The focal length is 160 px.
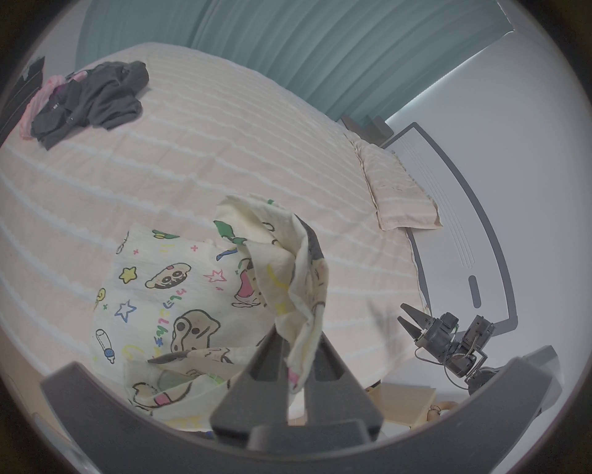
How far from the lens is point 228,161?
32.4 cm

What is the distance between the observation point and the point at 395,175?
798mm

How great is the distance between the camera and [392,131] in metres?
1.11

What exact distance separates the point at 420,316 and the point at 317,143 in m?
0.68

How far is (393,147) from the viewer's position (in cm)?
105.8

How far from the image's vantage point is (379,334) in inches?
14.91

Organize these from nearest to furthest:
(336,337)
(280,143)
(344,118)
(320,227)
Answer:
(336,337) → (320,227) → (280,143) → (344,118)

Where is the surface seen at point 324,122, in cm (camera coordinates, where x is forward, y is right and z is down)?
(84.5, 18.0, -70.3)

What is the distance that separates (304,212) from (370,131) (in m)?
1.48

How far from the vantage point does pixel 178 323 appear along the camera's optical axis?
120 mm

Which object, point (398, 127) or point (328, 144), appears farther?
point (398, 127)

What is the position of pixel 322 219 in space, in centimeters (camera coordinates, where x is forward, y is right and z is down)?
(41.9, 7.0, -4.7)

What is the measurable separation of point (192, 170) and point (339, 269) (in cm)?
38.9

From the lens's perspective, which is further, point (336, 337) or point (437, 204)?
point (437, 204)

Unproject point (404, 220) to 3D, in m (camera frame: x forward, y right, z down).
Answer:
(0.672, 0.522, -0.078)

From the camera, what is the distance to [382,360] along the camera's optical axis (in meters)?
0.35

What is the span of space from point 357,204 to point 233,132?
1.575ft

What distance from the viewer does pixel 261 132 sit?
1.429 ft

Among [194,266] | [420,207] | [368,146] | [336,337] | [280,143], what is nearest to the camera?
[194,266]

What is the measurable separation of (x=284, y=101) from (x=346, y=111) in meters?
0.91

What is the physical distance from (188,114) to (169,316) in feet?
1.55

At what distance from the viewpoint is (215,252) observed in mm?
219

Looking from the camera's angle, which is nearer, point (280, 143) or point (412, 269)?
point (280, 143)
